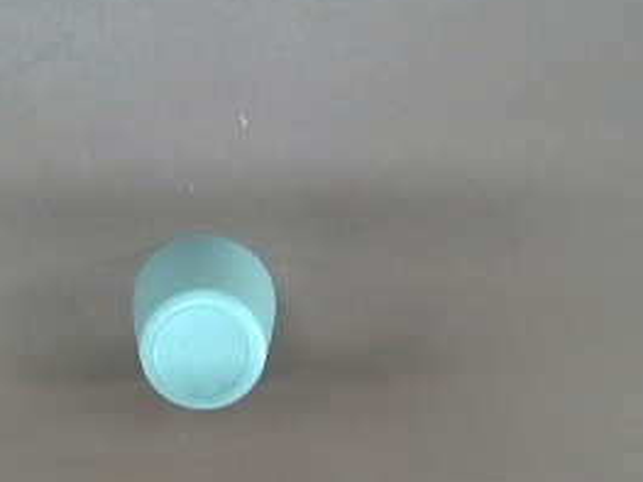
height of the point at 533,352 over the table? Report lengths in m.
0.000
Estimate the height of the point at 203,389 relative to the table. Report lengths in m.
0.080
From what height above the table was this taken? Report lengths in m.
0.484
